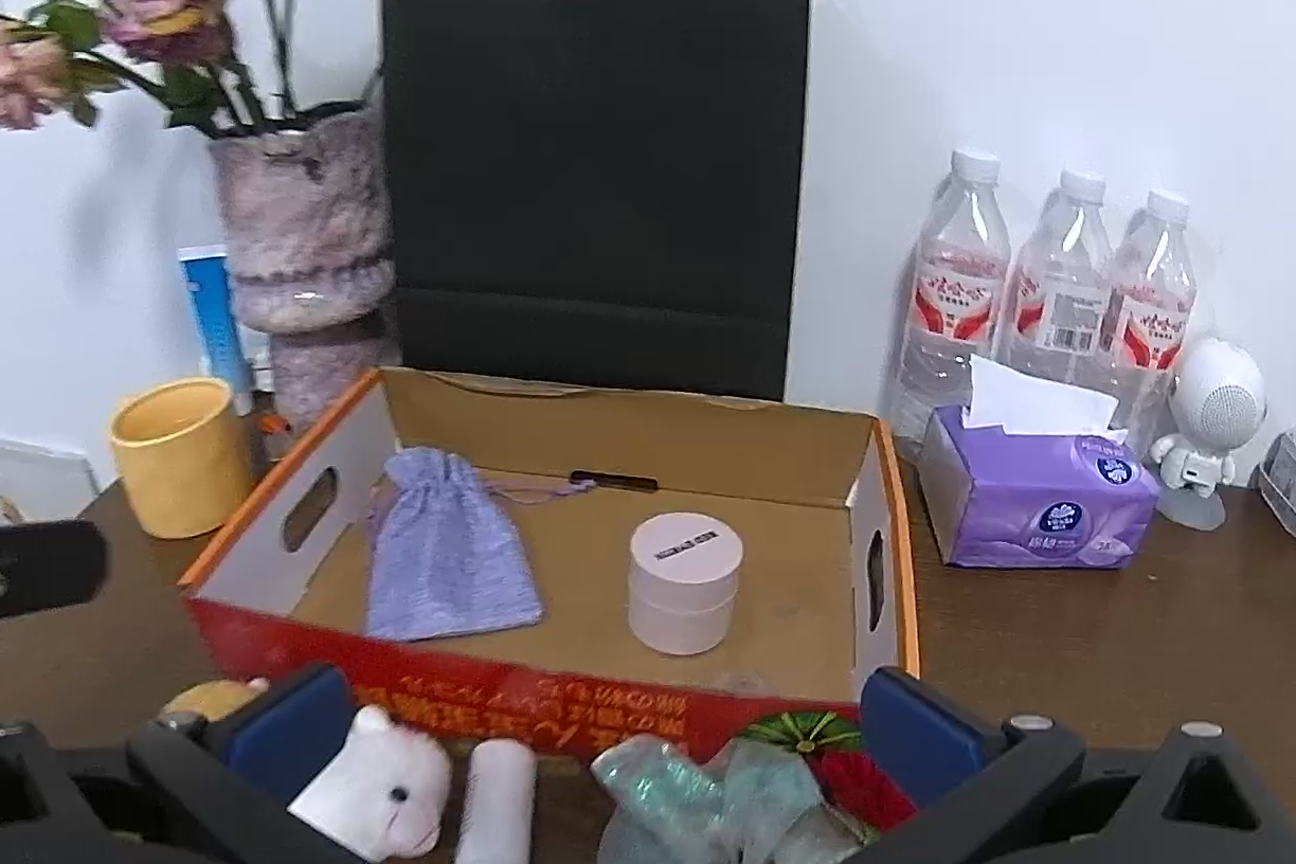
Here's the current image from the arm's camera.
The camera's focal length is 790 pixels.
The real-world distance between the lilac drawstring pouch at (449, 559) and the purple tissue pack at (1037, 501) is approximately 34 cm.
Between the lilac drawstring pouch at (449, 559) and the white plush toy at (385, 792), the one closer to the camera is the white plush toy.
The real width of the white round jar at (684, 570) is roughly 5 cm.
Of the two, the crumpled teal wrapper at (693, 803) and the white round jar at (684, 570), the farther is the white round jar.
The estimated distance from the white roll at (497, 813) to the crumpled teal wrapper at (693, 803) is 8 cm.
